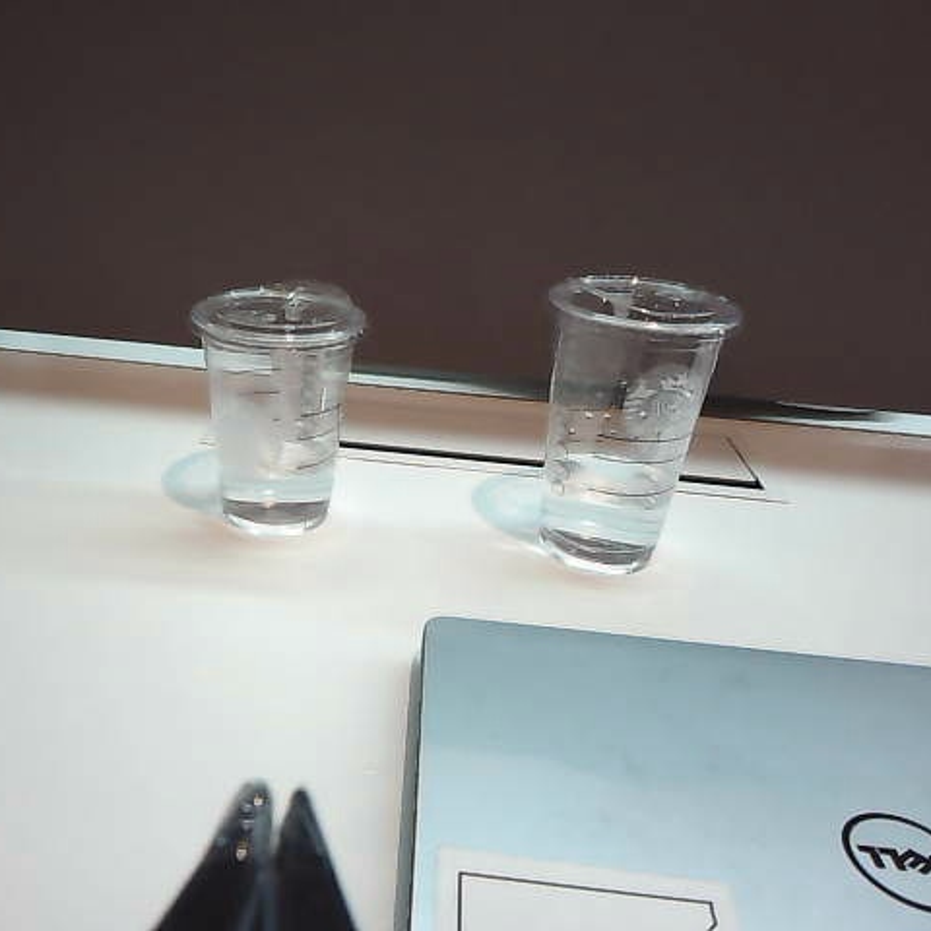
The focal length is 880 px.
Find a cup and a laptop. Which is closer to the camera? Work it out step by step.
Cup: pixel (639, 344), depth ~ 42.4 cm
Laptop: pixel (611, 780), depth ~ 31.7 cm
Depths: 31.7 < 42.4
Closer to the camera: laptop
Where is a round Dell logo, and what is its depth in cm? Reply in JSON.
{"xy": [904, 858], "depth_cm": 29.2}
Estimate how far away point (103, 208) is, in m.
0.704
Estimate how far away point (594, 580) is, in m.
0.482
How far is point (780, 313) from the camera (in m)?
0.679
